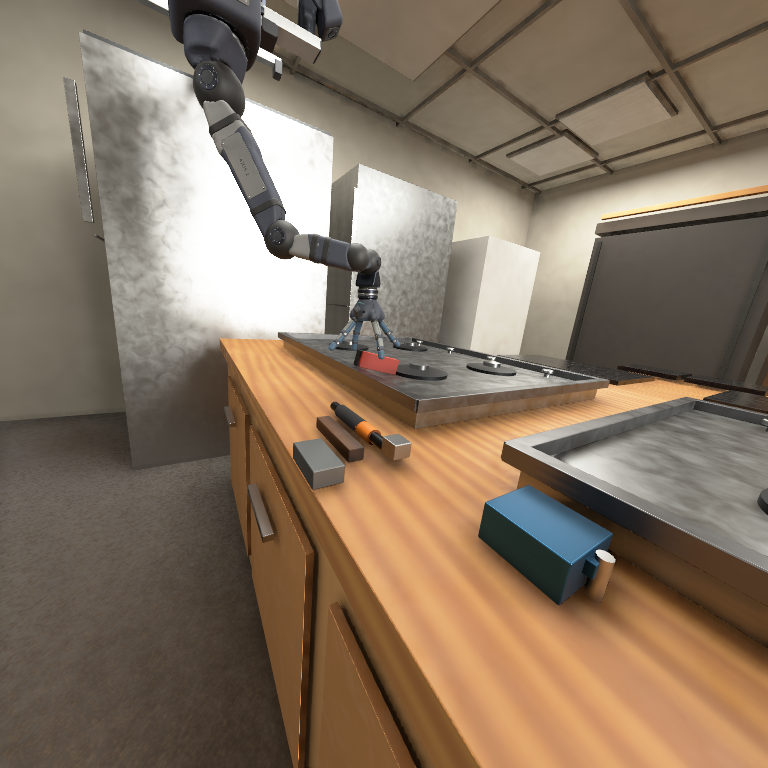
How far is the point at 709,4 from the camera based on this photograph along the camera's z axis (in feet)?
6.23

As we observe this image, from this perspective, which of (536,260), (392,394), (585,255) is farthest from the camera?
(585,255)

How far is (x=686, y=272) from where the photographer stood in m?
3.04

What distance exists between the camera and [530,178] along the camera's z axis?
4422mm

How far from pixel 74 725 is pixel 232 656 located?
0.38 meters

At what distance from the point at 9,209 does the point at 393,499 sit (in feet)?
11.43

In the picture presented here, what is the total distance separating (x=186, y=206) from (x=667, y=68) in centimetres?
370.4

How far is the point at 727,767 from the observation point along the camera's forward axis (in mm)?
189

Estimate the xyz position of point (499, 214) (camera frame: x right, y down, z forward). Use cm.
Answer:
(177.9, -261.1, 459.9)

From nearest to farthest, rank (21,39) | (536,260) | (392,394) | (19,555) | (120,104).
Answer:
(392,394) → (19,555) → (120,104) → (21,39) → (536,260)

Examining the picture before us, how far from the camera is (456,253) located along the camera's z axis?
352.4cm

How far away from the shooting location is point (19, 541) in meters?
1.33

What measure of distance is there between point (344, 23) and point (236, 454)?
3.14 metres

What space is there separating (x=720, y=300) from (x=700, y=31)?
2091 mm

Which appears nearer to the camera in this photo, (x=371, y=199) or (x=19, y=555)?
(x=19, y=555)

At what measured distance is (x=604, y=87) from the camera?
262.9 cm

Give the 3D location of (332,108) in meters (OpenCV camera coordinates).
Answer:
(-0.524, -2.803, 3.038)

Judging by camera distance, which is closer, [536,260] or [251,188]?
[251,188]

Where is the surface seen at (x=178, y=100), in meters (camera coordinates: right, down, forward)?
(-1.097, -1.513, 1.593)

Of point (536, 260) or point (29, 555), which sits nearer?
point (29, 555)

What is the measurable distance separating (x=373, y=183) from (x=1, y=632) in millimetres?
3010

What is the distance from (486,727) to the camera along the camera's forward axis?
197 mm

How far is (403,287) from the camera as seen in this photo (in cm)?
274.7
